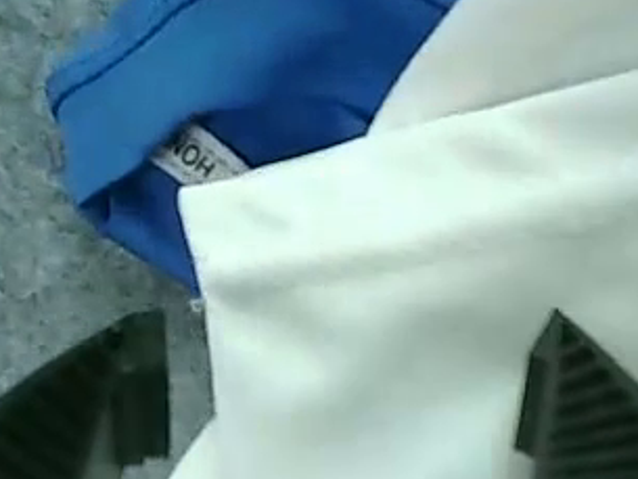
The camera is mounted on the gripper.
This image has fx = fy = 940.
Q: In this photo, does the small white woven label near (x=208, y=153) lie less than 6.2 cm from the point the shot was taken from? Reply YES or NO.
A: NO.
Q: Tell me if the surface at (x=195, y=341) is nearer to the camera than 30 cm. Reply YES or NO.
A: YES.
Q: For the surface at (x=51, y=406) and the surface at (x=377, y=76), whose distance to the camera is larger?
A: The surface at (x=377, y=76).
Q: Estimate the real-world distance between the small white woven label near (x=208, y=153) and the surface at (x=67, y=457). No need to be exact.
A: 7 cm.
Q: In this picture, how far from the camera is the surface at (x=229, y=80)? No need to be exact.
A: 14 cm.
